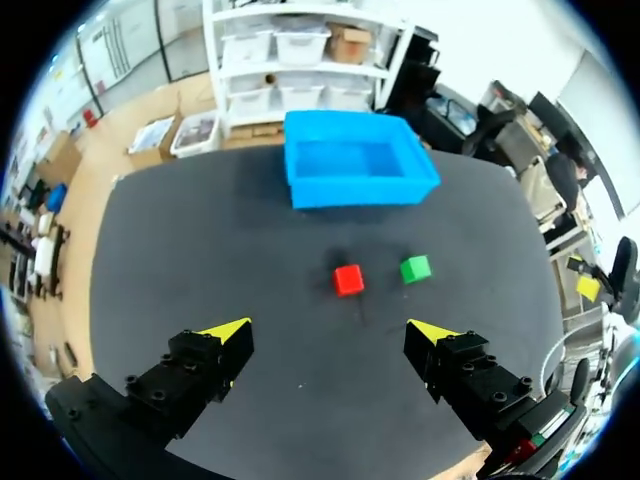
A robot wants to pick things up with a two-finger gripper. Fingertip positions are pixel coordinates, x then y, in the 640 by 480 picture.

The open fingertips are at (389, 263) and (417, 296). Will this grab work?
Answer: No

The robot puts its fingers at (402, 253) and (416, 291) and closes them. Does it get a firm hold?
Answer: Yes

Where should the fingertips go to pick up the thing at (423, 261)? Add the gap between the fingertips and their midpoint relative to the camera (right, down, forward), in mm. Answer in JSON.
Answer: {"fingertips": [[399, 255], [426, 284]], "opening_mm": 60, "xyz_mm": [124, 37, 293]}

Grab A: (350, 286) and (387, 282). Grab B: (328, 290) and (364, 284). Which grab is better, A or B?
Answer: B

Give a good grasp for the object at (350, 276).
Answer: [[326, 286], [364, 279]]

